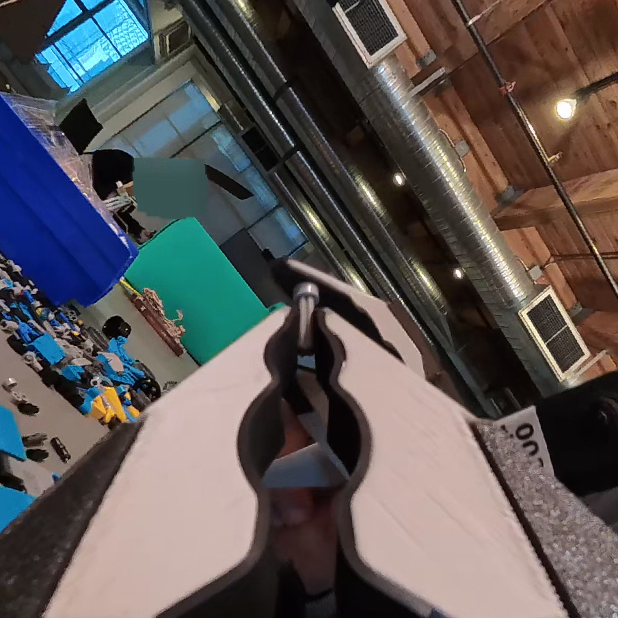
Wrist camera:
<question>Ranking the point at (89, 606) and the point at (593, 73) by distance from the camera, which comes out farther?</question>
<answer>the point at (593, 73)</answer>
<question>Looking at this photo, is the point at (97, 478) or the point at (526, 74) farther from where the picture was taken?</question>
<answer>the point at (526, 74)</answer>
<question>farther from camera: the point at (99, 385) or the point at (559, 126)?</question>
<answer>the point at (559, 126)</answer>
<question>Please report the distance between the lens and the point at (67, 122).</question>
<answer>approx. 3.20 metres</answer>
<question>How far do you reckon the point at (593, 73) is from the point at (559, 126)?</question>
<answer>approx. 0.52 metres</answer>
